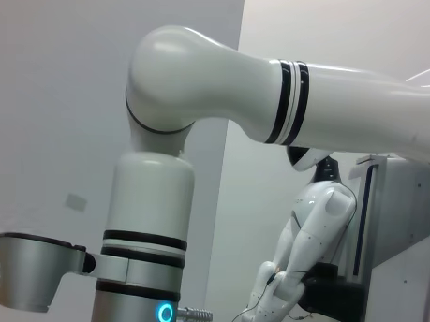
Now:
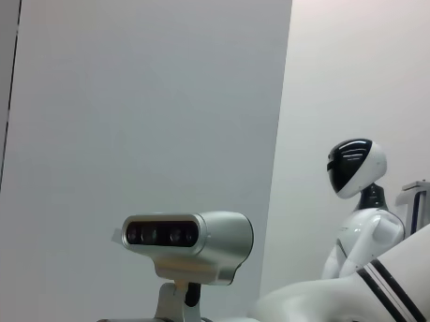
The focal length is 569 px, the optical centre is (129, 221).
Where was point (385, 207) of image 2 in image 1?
[339, 180]
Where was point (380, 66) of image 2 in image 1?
[340, 41]
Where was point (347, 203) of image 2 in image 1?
[303, 176]
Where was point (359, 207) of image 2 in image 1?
[314, 179]
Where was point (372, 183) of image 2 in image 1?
[327, 157]
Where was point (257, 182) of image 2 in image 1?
[210, 148]
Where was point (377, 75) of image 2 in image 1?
[336, 49]
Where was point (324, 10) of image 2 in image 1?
out of view
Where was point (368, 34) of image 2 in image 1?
[329, 8]
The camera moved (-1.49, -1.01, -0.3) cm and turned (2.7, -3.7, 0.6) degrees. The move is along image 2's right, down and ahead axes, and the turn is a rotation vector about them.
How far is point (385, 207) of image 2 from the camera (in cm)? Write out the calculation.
In image 1: (339, 180)
Lens distortion: small
Without the rotation = (339, 180) rotated by (-2.7, 3.7, -0.6) degrees = (381, 204)
Parallax in x = 381 - 385 = -4 px, too small to triangulate
Depth by eye ≈ 198.7 cm
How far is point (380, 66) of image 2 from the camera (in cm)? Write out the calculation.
In image 1: (340, 41)
Lens distortion: small
Without the rotation = (340, 41) rotated by (-2.7, 3.7, -0.6) degrees = (378, 63)
Parallax in y = 63 - 66 = -3 px, too small to triangulate
Depth by eye ≈ 272.9 cm
